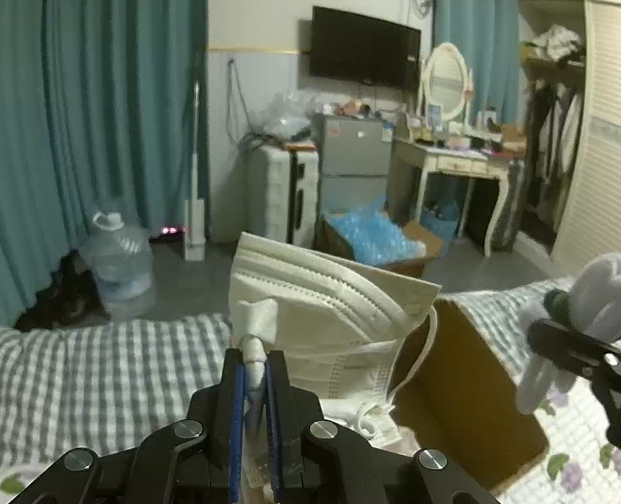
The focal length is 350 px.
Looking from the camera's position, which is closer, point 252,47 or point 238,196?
point 252,47

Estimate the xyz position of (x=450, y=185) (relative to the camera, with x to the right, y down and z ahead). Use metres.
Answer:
(1.007, -0.476, 2.352)

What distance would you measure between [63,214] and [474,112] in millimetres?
2758

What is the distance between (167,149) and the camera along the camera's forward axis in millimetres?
1851

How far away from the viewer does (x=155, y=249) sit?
78.07 inches

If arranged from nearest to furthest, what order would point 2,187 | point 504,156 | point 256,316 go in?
point 256,316
point 2,187
point 504,156

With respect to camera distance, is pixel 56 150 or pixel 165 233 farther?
pixel 165 233

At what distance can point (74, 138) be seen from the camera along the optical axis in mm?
1572

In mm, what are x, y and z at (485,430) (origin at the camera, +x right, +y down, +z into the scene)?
(168, 157, 267)

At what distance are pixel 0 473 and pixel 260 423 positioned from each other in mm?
315

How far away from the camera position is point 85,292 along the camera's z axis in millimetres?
1412

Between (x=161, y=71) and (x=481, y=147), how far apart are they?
6.481 feet

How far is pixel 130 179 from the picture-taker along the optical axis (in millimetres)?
1834

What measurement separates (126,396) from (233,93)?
5.953ft

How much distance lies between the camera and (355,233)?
5.078 ft

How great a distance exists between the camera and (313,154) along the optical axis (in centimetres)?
164.4

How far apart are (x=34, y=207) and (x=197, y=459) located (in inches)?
71.60

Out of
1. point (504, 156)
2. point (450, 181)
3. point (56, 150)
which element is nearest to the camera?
point (56, 150)

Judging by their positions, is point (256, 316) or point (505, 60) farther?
point (505, 60)

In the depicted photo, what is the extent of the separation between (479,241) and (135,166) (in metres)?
2.339

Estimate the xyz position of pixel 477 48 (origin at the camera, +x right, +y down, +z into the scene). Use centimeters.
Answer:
(124.1, -142.6, 200.6)

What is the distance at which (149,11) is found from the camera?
4.770 feet

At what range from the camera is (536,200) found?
2591 millimetres
